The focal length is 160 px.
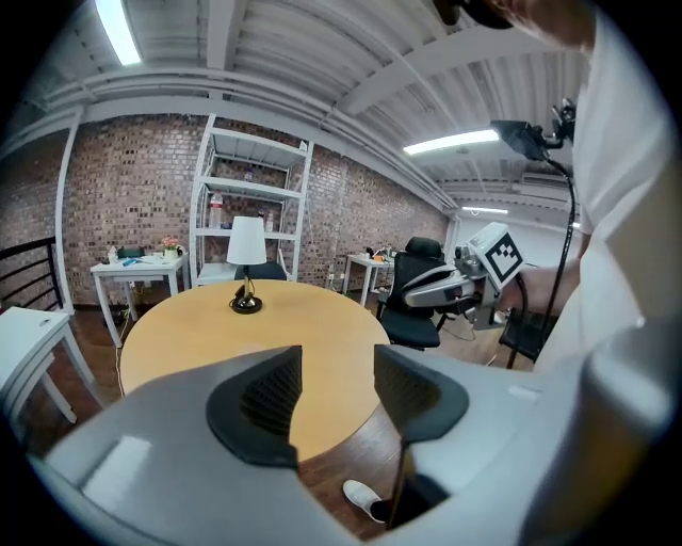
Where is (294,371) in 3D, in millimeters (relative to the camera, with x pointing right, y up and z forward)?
(-29, -63, 88)

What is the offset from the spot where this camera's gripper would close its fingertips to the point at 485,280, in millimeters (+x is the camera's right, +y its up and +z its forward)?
(191, 39, 68)

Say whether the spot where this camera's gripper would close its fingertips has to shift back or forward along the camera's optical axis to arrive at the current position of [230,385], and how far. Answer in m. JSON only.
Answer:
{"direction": "back", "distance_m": 0.065}

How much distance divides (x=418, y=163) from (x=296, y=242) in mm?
3199

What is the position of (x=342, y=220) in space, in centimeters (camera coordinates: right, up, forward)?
(1.9, 86.5, 266.6)

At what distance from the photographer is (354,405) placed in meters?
0.304

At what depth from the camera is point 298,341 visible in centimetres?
50.2

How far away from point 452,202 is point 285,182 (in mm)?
4764

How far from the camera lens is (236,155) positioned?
1.398m

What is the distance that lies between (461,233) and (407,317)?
517.0 centimetres

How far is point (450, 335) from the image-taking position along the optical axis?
2070 millimetres

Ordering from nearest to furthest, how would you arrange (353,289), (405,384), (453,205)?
(405,384) → (353,289) → (453,205)

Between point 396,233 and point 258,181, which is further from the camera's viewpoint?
point 396,233

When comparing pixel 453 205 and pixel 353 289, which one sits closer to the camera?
pixel 353 289

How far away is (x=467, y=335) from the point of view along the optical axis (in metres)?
2.079

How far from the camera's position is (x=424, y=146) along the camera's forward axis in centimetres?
160.2

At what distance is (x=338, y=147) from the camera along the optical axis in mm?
2215

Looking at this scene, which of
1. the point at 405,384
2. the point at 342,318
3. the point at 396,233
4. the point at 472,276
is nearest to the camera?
the point at 405,384

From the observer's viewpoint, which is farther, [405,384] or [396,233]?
[396,233]

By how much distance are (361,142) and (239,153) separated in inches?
70.65

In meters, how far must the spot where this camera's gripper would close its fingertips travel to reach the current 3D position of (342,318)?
0.607

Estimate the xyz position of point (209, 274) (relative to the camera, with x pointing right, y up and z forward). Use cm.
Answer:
(-126.1, -3.6, 128.3)

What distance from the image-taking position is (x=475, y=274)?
185 mm

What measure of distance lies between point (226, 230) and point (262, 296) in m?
0.846

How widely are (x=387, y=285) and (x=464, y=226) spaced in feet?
12.312

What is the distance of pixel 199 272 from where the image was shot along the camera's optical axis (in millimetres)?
1512

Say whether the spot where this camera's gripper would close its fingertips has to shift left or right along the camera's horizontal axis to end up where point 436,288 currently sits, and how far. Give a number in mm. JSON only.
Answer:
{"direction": "right", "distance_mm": 132}
